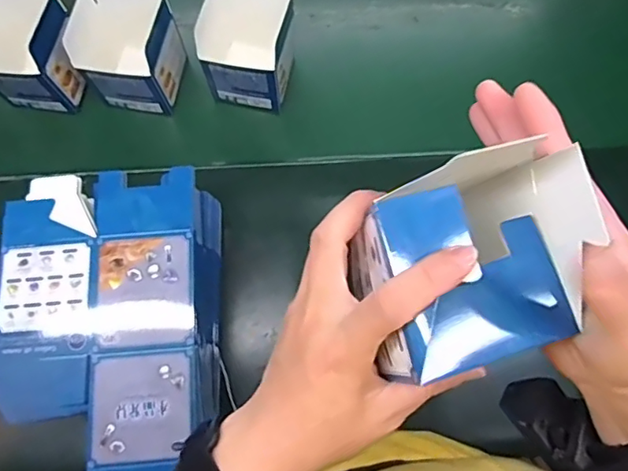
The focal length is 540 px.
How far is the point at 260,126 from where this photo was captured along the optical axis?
25.62 inches

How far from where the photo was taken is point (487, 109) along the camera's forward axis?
0.272m

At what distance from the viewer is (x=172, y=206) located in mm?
457

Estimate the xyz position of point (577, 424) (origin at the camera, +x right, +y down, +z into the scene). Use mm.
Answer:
(146, 101, 319)

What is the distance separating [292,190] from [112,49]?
0.272m

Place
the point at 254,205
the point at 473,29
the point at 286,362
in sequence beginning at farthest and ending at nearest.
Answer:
the point at 473,29 > the point at 254,205 > the point at 286,362

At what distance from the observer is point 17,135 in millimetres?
619

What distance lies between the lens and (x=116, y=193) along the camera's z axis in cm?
45.9

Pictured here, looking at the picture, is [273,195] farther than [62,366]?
Yes

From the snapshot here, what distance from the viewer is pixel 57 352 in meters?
0.440

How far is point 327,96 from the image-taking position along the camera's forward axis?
66.7cm

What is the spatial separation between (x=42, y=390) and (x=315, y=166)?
1.080ft

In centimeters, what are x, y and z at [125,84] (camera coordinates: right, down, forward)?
(-20.1, -16.4, 56.1)

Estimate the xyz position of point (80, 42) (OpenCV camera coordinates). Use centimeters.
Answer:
(-25.9, -21.6, 57.7)

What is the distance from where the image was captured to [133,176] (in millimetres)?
605

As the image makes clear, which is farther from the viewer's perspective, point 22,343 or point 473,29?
point 473,29

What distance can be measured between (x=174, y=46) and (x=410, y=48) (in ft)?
0.980

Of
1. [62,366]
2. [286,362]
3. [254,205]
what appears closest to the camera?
[286,362]

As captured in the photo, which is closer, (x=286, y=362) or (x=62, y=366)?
(x=286, y=362)

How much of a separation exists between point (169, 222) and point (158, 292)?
5.7 centimetres

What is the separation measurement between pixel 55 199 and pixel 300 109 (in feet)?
1.011

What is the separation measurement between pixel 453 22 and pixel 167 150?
1.305 ft

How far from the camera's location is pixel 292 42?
648mm
